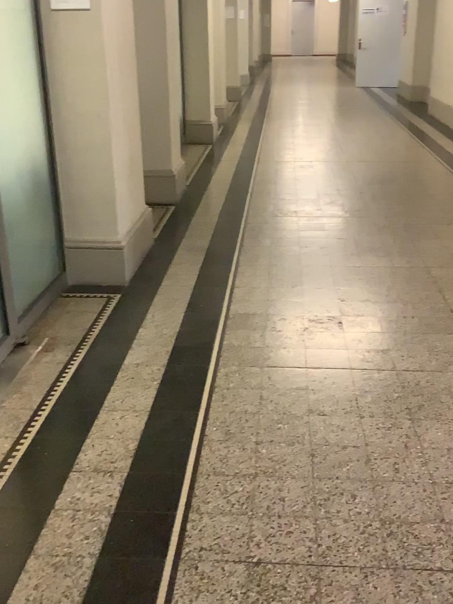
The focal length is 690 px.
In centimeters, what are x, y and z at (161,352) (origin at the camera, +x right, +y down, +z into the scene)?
(-31, 24, 326)

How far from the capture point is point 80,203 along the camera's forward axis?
13.1ft

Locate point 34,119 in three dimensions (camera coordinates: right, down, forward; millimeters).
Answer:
(-994, -946, 3567)

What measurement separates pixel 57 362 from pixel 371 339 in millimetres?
1495

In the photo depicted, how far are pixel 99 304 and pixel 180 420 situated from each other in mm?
1307

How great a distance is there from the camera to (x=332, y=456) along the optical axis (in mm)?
2484

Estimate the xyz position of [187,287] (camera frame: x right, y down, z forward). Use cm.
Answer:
(-23, -8, 402)

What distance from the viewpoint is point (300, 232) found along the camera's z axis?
494 cm

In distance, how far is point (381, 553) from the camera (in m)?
2.03

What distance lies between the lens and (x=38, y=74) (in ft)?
12.2

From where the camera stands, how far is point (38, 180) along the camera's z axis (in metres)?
3.63

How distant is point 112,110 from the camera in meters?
3.83

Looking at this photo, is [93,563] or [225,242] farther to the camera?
[225,242]

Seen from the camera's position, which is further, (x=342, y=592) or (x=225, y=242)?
(x=225, y=242)

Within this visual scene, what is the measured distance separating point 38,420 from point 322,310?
1642 mm

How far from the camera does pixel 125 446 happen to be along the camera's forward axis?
8.39ft

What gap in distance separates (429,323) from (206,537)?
1.91 m

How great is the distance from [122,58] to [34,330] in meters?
1.58

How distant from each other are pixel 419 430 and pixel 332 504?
1.91ft

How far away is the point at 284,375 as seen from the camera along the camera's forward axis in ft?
9.97
